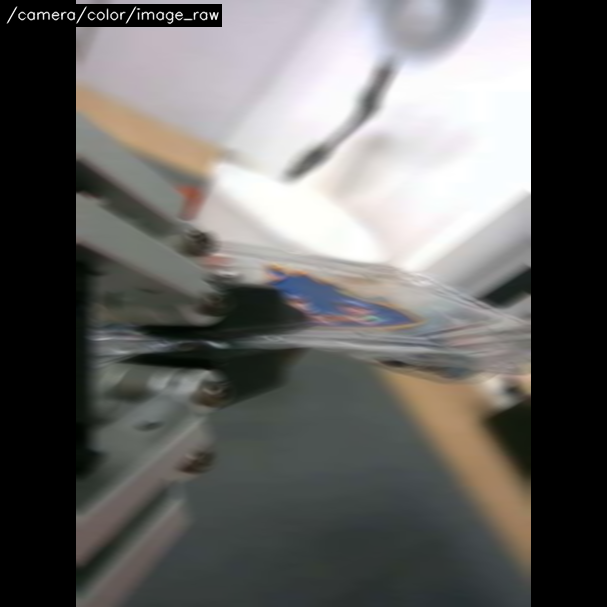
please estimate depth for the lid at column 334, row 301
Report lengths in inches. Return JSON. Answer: {"estimate_in": 6.3}
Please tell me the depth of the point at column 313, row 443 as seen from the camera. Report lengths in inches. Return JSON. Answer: {"estimate_in": 13.1}
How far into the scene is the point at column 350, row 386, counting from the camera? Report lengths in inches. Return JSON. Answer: {"estimate_in": 17.7}
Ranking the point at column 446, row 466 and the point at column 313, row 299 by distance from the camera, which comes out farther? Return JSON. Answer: {"estimate": "point at column 446, row 466"}
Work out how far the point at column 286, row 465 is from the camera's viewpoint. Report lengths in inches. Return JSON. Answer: {"estimate_in": 11.6}
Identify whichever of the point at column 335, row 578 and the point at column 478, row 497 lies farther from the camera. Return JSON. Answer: {"estimate": "point at column 478, row 497"}
